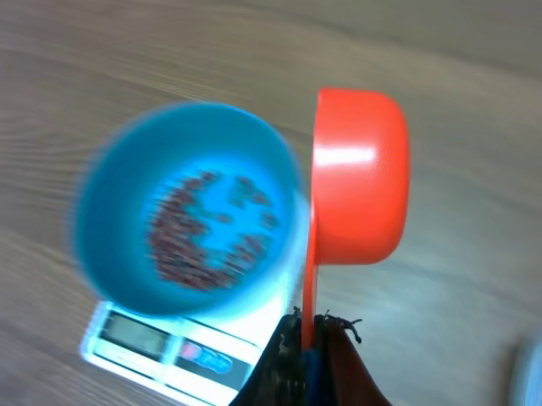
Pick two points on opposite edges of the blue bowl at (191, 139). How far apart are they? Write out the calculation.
Real size: about 16.1 cm
Edge pixels: (83, 184), (288, 236)
Size in pixels = sqrt((288 - 83)^2 + (236 - 184)^2) = 211 px
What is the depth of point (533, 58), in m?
0.423
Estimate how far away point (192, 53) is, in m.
0.456
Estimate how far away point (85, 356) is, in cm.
32.5
